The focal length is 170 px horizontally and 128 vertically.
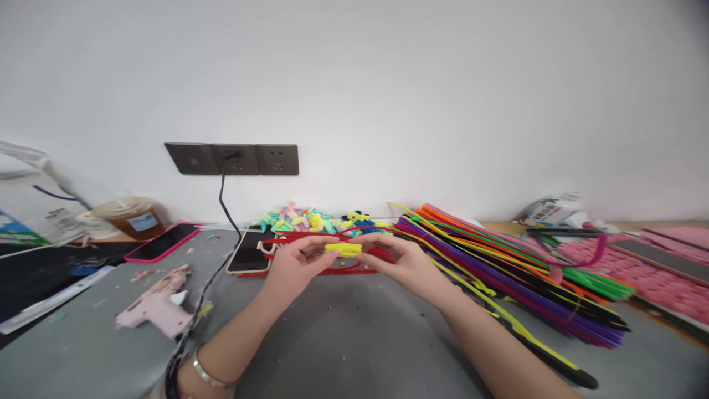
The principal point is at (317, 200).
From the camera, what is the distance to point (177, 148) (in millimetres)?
331

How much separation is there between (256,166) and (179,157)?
0.483ft

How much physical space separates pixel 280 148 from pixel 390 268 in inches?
12.77

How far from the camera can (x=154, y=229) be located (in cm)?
44.0

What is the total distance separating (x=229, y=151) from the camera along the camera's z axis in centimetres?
33.8

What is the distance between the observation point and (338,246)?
0.788 feet

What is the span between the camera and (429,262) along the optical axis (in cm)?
20.7

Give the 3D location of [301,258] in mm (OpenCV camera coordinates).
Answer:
(-23, 112, 252)

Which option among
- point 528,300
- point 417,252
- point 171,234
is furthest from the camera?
point 171,234

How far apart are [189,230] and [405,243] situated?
1.902 feet

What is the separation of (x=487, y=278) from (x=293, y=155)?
43.8 centimetres

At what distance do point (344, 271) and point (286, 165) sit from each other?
0.30 meters

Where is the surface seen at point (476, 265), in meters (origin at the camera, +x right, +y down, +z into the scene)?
(0.268, 0.145, 0.291)

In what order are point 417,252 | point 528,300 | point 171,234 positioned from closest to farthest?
point 417,252 < point 528,300 < point 171,234

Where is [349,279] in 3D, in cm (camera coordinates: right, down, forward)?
(5.7, 18.7, 30.5)

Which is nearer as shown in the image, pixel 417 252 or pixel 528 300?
pixel 417 252

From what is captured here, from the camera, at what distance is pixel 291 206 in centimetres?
43.4

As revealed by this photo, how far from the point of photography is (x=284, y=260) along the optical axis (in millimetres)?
221

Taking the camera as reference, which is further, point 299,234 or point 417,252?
point 299,234

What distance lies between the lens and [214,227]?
455 millimetres

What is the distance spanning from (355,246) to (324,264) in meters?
0.06

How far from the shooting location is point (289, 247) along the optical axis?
0.768 ft

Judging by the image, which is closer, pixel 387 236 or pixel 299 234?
pixel 387 236
